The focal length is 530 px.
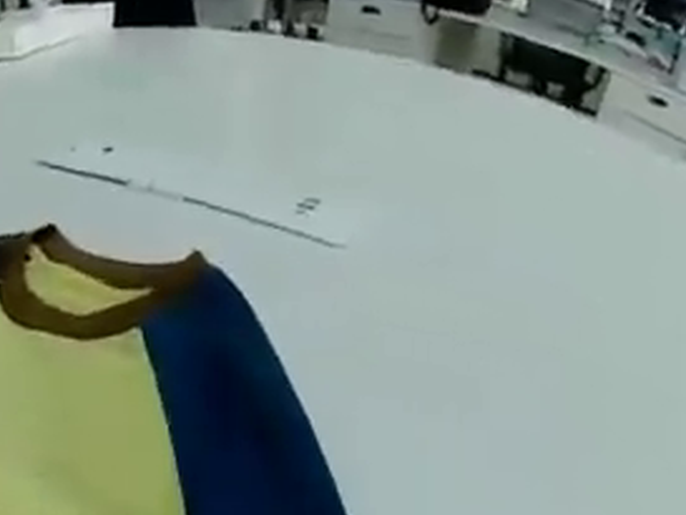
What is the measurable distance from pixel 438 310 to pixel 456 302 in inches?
0.54

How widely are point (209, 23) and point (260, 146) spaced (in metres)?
2.477

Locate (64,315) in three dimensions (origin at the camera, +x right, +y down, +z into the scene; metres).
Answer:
(-0.142, 0.020, 0.245)

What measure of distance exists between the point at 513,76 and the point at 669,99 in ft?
4.698

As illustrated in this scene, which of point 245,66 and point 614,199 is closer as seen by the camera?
point 614,199

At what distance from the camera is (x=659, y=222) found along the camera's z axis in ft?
1.525

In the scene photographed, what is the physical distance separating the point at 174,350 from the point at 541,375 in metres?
0.178

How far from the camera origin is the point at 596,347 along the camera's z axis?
277mm

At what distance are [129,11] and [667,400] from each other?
133.3 cm

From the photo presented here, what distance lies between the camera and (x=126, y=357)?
22.4 centimetres

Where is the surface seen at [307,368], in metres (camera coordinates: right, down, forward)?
(-0.016, 0.050, 0.236)

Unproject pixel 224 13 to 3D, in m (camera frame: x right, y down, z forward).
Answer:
(-0.609, -1.313, 2.532)

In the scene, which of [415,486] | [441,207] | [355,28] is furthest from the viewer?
[355,28]

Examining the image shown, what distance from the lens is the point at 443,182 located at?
1.410 ft

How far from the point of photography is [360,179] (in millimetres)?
411

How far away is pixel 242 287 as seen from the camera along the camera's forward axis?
28.1 cm

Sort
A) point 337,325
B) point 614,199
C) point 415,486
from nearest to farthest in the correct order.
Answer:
point 415,486, point 337,325, point 614,199

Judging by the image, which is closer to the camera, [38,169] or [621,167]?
[38,169]

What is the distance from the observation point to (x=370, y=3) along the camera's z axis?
6.758ft

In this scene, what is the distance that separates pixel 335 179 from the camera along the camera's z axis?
407 mm

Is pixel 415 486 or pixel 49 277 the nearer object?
pixel 415 486

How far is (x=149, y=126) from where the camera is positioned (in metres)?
0.484

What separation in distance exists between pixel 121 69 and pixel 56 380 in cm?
62.7
